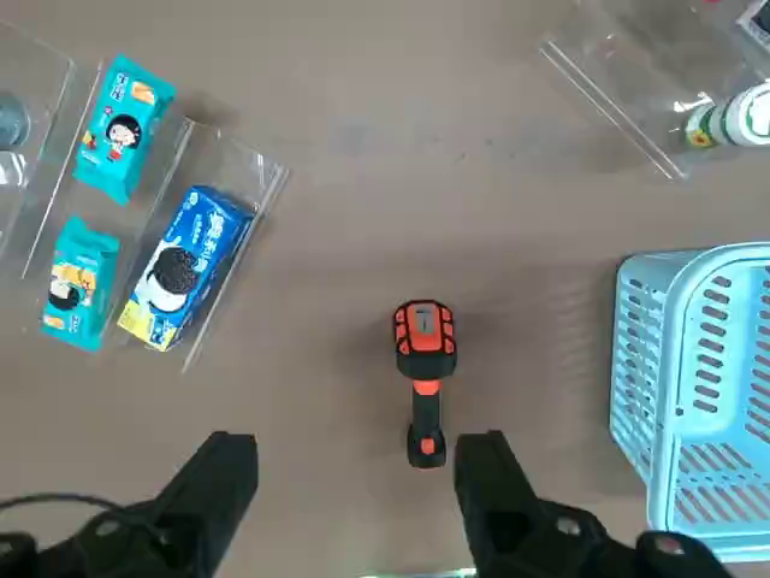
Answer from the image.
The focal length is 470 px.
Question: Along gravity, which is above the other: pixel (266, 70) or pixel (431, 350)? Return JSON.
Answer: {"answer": "pixel (431, 350)"}

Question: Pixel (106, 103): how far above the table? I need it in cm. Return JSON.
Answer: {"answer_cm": 12.7}

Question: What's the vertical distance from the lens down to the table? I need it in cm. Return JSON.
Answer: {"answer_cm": 56.5}

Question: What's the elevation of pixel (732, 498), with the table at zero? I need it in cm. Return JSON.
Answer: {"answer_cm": 11.3}

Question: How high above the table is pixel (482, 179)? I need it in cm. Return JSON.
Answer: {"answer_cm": 0.0}

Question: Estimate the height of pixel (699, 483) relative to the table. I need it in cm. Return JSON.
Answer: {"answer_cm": 8.7}

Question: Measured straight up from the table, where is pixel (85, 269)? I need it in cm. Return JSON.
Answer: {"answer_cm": 13.0}

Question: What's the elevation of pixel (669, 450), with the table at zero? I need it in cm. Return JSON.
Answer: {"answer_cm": 17.7}

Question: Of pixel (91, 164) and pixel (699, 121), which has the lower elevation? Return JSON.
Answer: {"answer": "pixel (699, 121)"}

